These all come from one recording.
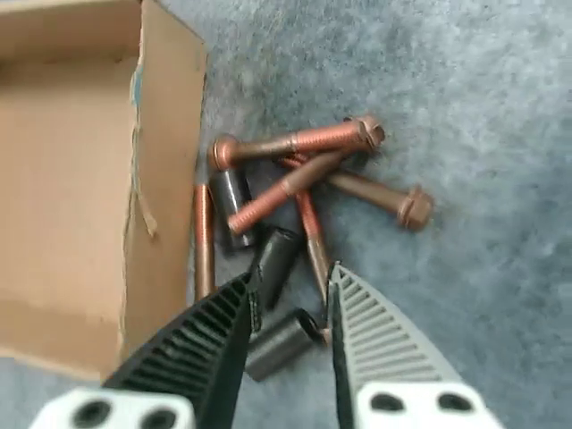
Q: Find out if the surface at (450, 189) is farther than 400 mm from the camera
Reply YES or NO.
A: NO
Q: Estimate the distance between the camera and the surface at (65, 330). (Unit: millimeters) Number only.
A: 203
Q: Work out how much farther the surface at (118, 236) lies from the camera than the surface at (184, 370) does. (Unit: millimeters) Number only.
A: 136
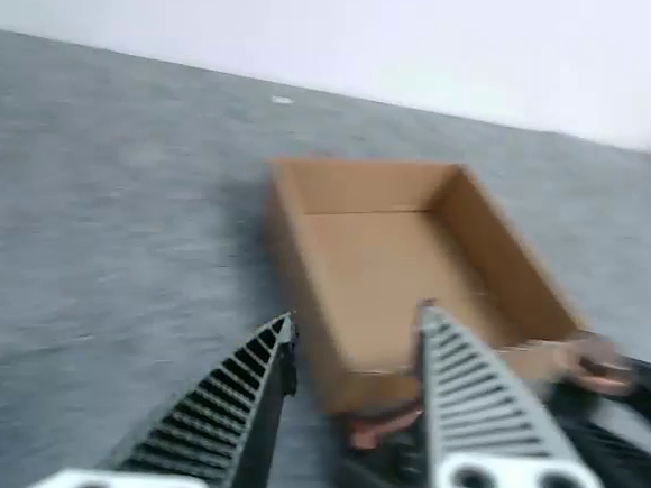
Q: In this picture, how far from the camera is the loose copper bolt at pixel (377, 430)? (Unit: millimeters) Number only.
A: 252
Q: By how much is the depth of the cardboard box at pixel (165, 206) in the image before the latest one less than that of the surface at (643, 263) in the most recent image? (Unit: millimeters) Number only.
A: 243
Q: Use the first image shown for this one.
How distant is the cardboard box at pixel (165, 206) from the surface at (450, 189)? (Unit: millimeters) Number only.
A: 123
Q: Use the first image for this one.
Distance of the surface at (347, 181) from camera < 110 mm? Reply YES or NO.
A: NO
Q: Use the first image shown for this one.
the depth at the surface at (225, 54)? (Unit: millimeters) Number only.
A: 204
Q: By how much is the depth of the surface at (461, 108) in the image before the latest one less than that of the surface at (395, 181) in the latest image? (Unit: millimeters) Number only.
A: 199
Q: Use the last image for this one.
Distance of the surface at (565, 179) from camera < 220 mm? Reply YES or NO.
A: NO
